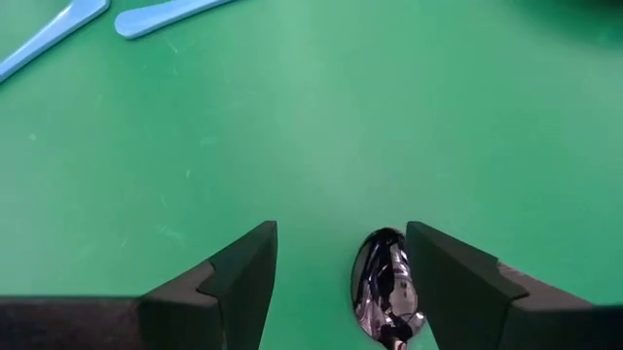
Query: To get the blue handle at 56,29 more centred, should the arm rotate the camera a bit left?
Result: yes
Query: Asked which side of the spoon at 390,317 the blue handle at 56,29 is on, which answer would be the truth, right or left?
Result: left
